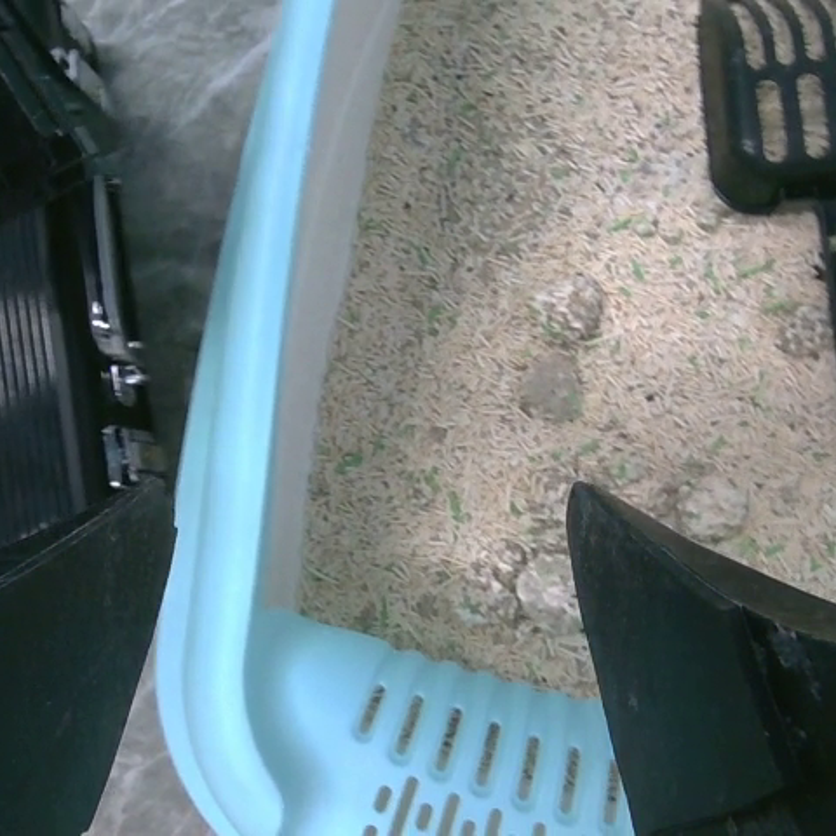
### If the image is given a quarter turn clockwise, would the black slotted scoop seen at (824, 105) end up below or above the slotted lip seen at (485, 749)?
below

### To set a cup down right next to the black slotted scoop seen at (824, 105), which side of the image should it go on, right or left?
right

